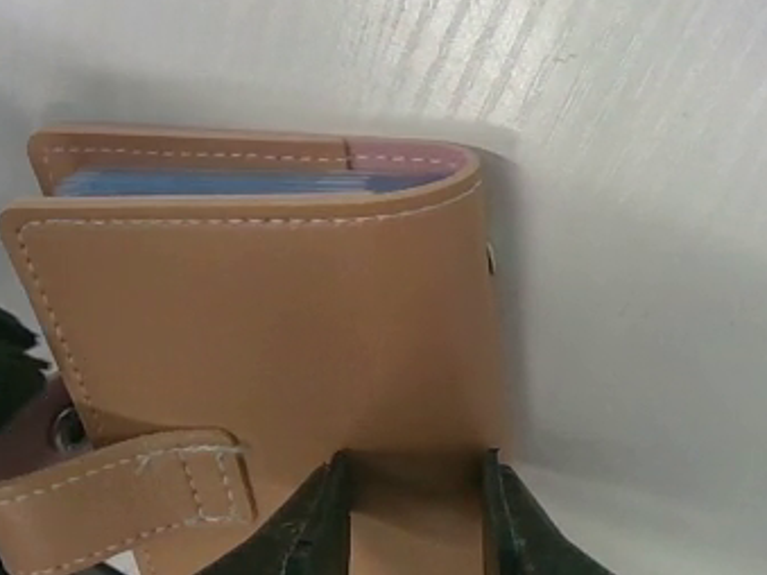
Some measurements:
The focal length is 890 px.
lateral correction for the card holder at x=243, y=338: left
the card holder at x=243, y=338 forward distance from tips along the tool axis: 1 cm
